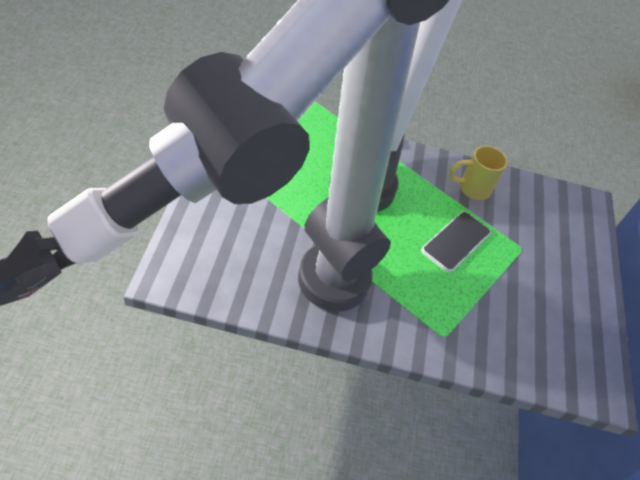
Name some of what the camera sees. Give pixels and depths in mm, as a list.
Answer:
- mug (479, 176): 1230 mm

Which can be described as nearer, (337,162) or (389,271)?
(337,162)

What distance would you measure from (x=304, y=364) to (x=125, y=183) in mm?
1204

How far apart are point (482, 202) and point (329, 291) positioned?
1.350 feet

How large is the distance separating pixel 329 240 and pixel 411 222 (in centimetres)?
29.4

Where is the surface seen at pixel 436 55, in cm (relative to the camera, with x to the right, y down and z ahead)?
(17.5, -27.7, 96.8)

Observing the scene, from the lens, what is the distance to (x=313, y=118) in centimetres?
134.4

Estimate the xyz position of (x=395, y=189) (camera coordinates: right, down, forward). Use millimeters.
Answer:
(142, -95, 1209)

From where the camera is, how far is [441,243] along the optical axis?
3.873 ft

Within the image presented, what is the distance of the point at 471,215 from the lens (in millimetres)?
1235

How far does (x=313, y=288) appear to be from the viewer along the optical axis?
3.434ft

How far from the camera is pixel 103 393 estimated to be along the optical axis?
1.592 meters

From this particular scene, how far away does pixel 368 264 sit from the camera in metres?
0.999

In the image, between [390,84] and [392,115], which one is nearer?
[390,84]

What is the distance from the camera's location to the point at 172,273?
1.067 meters

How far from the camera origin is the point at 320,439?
63.18 inches

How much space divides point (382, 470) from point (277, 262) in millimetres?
741

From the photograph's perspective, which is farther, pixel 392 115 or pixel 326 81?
pixel 392 115
